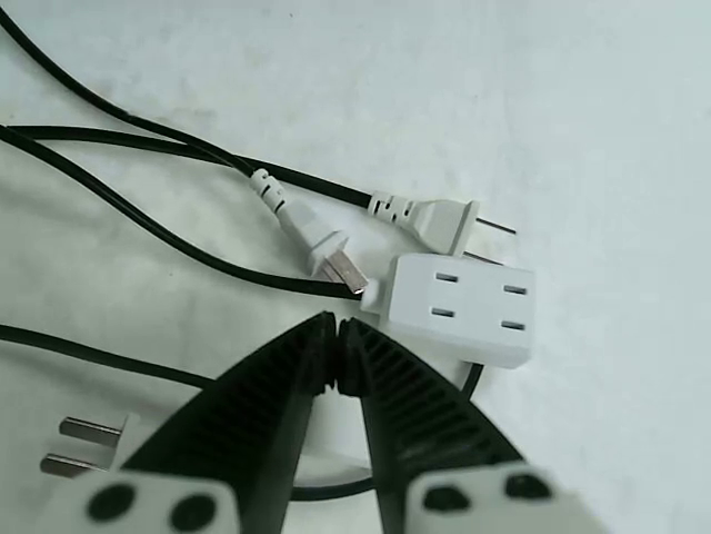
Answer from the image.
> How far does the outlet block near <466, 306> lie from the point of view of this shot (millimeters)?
Roughly 161 millimeters from the viewpoint.
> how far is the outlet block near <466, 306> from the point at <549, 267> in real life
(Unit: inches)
Around 2.0 inches, point to point.
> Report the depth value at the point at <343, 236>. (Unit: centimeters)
16.5 centimeters or so.
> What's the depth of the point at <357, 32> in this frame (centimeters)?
Around 21.4 centimeters.
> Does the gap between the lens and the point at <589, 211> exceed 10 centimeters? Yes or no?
Yes.
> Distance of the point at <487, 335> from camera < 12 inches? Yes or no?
Yes.
